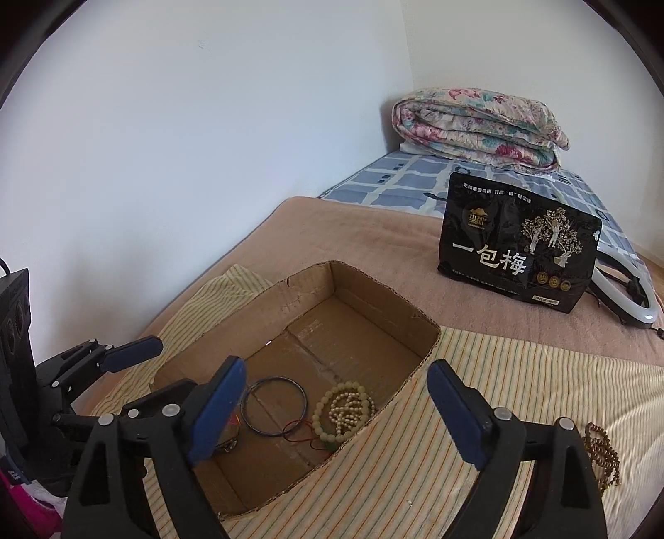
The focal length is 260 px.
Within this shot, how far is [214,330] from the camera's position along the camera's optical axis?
0.25m

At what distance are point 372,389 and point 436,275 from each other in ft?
0.67

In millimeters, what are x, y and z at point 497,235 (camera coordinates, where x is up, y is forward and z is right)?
(69, 282, 215)

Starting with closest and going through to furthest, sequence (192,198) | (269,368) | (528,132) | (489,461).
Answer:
(489,461), (269,368), (192,198), (528,132)

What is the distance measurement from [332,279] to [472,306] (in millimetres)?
191

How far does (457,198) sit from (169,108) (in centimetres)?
47.2

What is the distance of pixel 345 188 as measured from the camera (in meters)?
0.71

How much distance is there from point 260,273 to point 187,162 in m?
0.24

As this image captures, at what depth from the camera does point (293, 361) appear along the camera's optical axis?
0.908 feet

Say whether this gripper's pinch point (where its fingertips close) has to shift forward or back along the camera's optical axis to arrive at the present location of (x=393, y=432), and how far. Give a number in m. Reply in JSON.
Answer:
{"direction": "forward", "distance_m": 0.079}

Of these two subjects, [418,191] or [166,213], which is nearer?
[166,213]

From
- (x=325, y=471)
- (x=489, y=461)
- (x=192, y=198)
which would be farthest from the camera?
(x=192, y=198)

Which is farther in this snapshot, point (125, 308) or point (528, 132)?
point (528, 132)

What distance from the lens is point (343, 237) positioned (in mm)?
467

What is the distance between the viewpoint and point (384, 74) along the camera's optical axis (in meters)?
0.80

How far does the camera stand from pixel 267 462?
0.19 meters

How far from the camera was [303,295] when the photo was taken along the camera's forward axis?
0.31m

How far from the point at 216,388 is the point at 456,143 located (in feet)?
3.55

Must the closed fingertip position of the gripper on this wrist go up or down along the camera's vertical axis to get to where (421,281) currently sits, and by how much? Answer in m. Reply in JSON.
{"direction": "up", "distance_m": 0.047}

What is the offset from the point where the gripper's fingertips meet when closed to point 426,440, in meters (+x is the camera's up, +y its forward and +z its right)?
(-0.104, 0.066, 0.084)

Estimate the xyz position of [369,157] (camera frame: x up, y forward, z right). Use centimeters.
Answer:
(50.6, 88.9, 13.4)

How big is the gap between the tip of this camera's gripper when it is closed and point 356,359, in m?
0.15

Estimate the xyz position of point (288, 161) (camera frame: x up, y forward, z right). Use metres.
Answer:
(0.310, 0.563, -0.112)

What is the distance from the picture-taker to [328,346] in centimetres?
28.3

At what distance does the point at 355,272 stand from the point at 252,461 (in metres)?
0.23

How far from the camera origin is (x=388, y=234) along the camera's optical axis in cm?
45.5

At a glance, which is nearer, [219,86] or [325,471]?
[325,471]
